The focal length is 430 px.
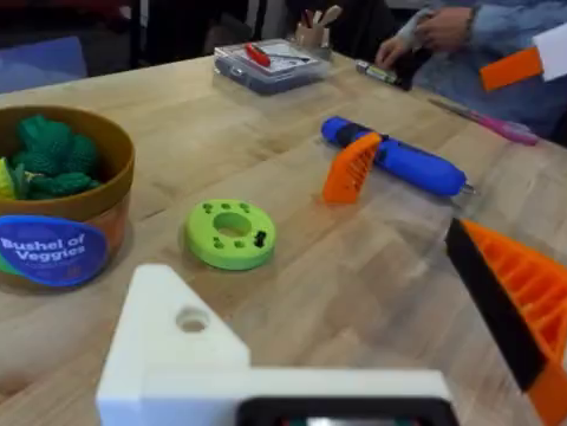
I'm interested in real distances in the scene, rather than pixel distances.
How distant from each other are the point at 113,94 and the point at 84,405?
483mm

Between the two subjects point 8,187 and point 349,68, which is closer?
point 8,187

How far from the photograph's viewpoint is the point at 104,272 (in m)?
0.356

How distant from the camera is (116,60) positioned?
288.3cm

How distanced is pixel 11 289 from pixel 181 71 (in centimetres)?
52.6

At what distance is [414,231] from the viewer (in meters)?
0.517

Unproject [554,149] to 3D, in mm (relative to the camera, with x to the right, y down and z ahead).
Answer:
(498, -116, 838)

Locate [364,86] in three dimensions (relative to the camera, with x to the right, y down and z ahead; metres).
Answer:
(0.162, -0.255, 0.891)

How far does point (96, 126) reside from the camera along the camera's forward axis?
1.198 feet

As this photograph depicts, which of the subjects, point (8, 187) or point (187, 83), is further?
point (187, 83)

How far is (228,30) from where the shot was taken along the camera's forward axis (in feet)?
8.127

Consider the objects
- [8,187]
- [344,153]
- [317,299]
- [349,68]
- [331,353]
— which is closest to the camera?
[8,187]

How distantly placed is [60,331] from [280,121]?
18.35 inches

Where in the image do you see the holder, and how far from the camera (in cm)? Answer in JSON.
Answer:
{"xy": [208, 240], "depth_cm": 39.0}

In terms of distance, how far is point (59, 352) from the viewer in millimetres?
291

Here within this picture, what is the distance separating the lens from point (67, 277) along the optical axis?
0.318 m

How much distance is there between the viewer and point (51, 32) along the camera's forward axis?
9.979 ft

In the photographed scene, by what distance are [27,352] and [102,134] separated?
18.5cm
